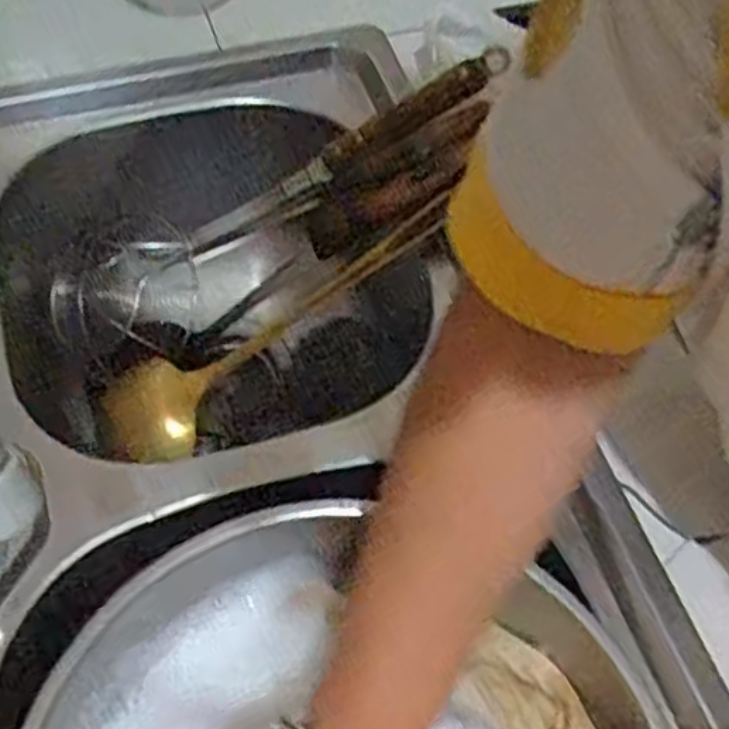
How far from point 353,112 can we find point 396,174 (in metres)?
0.103

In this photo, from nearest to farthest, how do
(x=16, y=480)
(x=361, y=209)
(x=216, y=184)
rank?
(x=16, y=480) → (x=361, y=209) → (x=216, y=184)

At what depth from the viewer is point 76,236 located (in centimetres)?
64.3

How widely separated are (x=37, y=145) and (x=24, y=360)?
155mm

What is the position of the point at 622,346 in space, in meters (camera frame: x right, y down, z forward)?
(0.107, -0.007, 0.365)

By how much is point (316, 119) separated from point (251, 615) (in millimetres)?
371

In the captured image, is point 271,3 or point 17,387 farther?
point 271,3

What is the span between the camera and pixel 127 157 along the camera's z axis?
0.646 meters

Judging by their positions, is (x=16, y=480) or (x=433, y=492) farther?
(x=433, y=492)

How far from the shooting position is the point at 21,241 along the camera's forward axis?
0.630 m

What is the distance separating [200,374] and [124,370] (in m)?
0.083

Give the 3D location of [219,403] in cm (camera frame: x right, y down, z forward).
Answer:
(-11.0, 3.0, 66.0)

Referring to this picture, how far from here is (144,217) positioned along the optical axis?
65.6 cm

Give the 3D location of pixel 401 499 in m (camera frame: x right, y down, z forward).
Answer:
(0.016, 0.059, 0.383)

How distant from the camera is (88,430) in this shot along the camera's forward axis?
648 millimetres

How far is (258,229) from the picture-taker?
0.641 metres

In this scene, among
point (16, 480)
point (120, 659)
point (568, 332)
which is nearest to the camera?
point (16, 480)

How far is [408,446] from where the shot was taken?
390 millimetres

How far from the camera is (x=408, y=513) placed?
0.380 meters

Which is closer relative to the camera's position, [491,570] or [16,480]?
[16,480]

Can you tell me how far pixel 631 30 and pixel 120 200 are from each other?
45.6 centimetres

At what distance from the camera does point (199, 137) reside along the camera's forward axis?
2.150 feet

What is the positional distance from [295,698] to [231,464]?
0.139 metres
